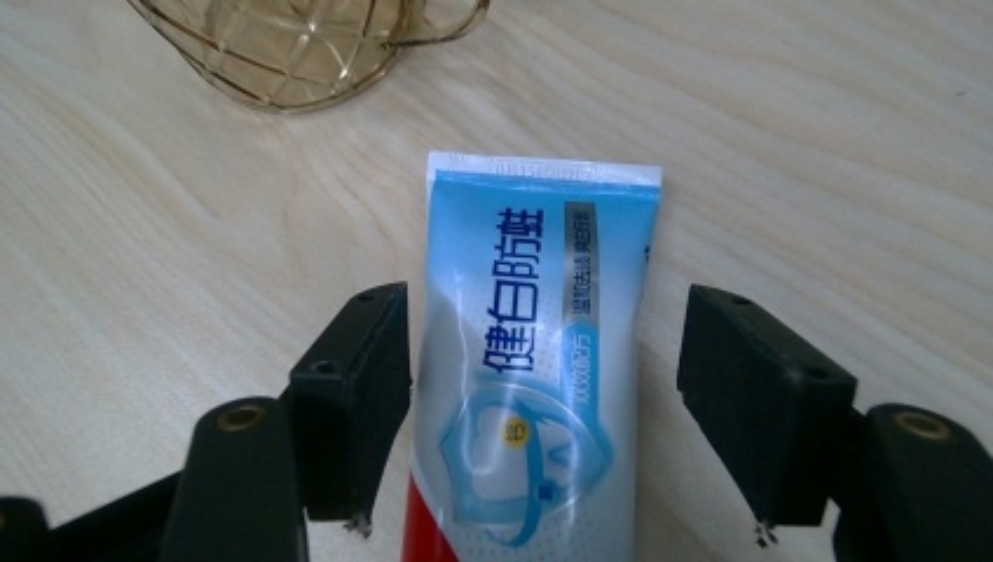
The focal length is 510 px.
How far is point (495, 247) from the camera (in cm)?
11.5
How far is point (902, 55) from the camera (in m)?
0.143
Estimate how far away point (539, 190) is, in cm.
12.4
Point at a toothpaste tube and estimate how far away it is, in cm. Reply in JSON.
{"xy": [539, 223], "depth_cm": 11.9}
